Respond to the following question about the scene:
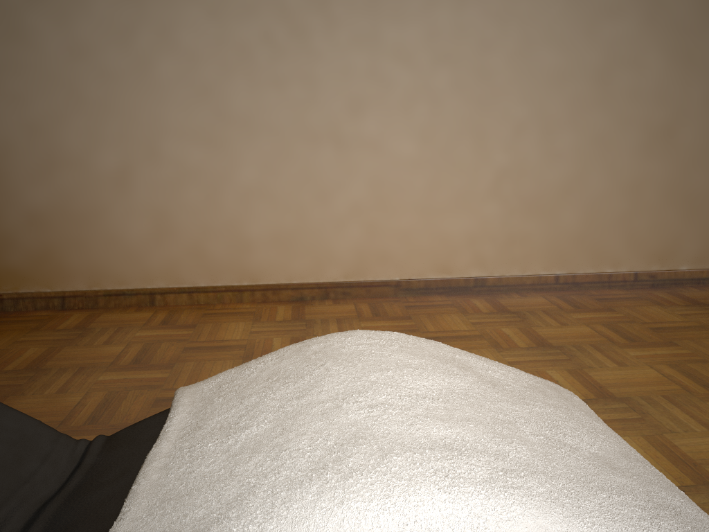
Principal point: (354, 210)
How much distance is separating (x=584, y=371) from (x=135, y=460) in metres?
1.80

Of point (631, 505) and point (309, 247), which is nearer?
point (631, 505)

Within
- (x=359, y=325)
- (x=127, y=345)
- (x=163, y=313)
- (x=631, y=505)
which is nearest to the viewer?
(x=631, y=505)

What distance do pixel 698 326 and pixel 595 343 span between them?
0.59m

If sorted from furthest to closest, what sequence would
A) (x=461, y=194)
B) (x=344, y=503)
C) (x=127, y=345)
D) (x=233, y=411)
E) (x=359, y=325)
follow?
(x=461, y=194), (x=359, y=325), (x=127, y=345), (x=233, y=411), (x=344, y=503)

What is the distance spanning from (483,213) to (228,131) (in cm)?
146

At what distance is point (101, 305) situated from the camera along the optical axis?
3.27 meters

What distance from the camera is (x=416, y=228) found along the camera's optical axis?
3379mm

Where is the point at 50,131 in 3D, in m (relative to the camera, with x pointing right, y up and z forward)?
(-1.57, 0.41, 3.15)

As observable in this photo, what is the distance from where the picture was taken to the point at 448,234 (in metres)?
3.40

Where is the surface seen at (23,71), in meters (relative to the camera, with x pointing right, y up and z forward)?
(-1.68, 0.71, 3.10)

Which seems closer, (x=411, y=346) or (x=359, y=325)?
(x=411, y=346)

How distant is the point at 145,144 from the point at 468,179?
1.74m

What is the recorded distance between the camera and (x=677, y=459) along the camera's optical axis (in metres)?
1.66

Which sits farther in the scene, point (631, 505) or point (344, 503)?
point (631, 505)

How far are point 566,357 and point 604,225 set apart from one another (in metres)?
1.29

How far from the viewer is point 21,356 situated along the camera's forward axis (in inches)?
100.0

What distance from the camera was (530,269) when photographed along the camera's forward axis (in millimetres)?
3468

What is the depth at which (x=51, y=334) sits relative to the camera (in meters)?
2.83

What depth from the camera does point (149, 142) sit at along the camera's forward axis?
3.20 metres

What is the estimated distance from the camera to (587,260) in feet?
11.5

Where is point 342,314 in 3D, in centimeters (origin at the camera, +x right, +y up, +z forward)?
(-6, -52, 309)

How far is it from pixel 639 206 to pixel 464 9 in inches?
58.7
